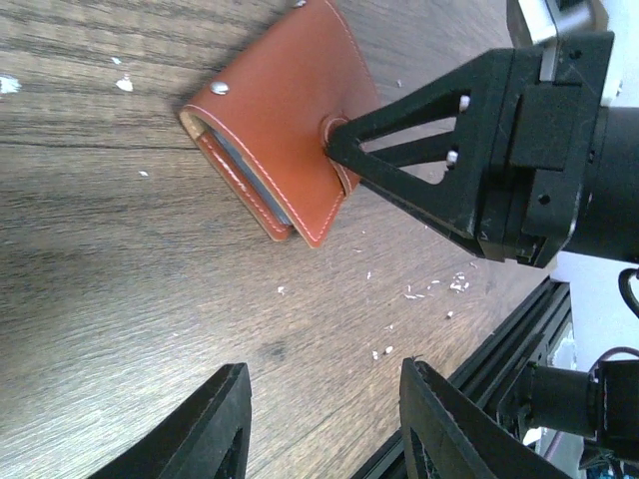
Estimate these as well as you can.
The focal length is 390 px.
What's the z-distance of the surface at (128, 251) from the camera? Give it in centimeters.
13.1 centimeters

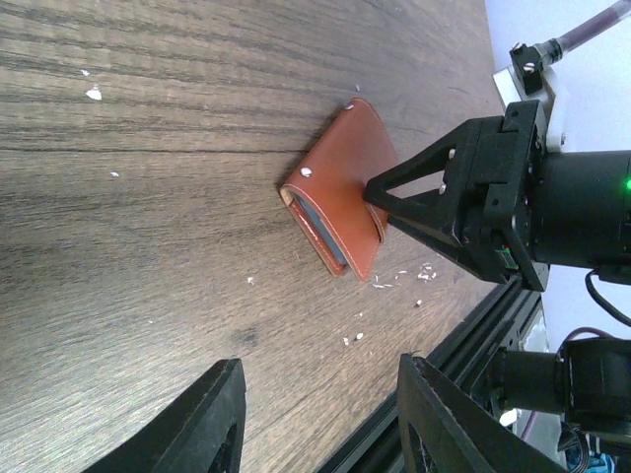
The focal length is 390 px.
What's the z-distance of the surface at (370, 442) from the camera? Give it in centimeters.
25.6 centimeters

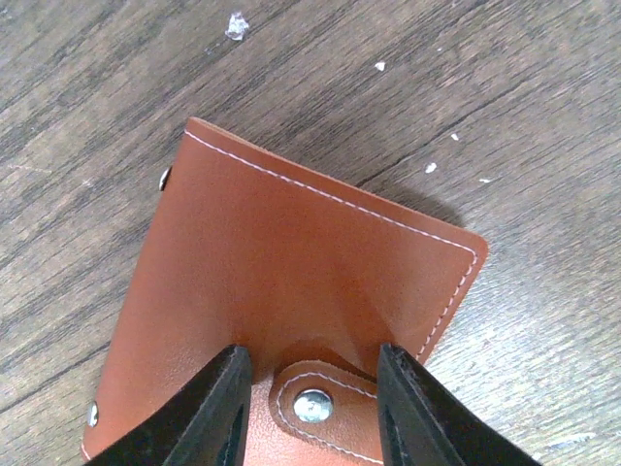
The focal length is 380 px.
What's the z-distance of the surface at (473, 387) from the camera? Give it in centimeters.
10.9 centimeters

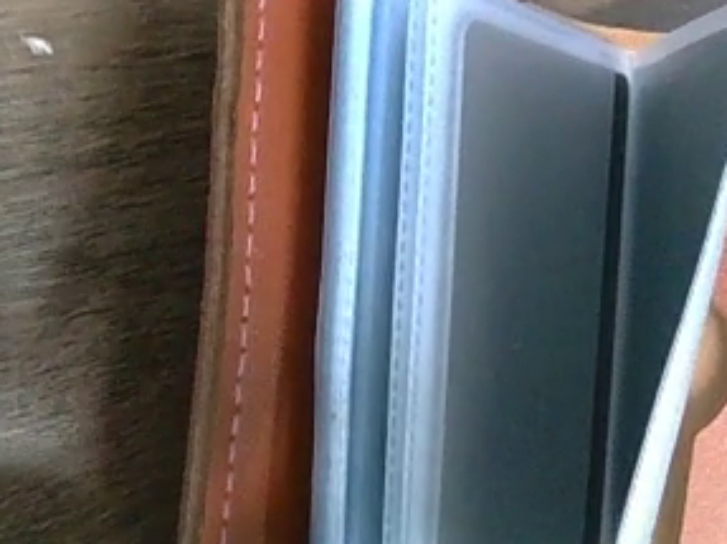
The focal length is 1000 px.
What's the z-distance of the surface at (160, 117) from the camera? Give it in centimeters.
10.6 centimeters

